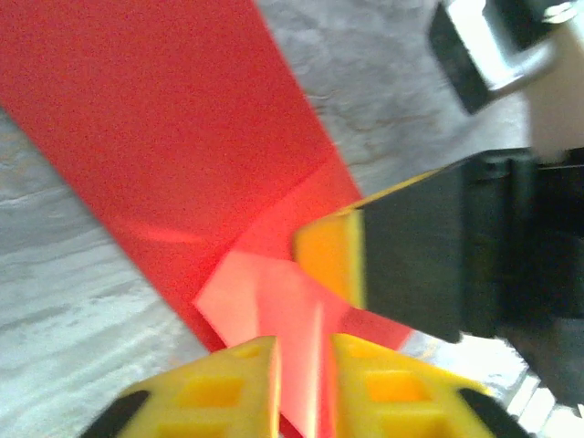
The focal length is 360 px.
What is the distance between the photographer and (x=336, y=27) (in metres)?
0.167

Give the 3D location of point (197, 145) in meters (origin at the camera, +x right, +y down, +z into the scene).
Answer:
(-0.037, -0.028, 0.133)

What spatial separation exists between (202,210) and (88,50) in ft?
0.208

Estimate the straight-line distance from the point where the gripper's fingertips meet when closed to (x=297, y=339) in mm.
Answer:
64

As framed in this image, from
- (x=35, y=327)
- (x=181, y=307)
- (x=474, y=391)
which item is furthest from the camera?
(x=181, y=307)

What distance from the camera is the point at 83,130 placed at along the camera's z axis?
4.49 inches

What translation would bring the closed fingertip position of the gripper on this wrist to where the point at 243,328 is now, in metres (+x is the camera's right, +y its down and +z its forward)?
(-0.022, 0.008, 0.048)

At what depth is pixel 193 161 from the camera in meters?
0.133

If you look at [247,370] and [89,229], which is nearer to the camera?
[247,370]

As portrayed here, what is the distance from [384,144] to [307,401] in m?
0.128

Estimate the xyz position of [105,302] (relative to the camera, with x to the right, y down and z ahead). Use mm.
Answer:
(-63, 27, 117)

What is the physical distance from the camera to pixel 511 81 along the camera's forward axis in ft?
0.384

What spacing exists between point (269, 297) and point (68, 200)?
80 mm

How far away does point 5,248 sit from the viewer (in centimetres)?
10.4

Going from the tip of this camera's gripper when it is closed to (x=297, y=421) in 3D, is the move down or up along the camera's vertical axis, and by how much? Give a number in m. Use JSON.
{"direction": "down", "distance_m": 0.053}

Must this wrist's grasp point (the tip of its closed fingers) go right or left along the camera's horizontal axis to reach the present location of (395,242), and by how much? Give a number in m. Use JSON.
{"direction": "right", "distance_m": 0.031}

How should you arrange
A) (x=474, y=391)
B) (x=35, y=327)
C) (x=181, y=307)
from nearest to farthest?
(x=474, y=391)
(x=35, y=327)
(x=181, y=307)

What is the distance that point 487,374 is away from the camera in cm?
23.1

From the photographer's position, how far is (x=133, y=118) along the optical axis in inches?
4.79

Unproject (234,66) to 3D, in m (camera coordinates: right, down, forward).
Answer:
(-0.024, -0.061, 0.141)

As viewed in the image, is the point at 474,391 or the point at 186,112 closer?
the point at 474,391

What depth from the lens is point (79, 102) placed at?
0.372 ft

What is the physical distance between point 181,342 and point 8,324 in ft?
0.170

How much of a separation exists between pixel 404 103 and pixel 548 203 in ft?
0.337

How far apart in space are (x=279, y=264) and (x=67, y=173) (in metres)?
0.083

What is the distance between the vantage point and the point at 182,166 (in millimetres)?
130
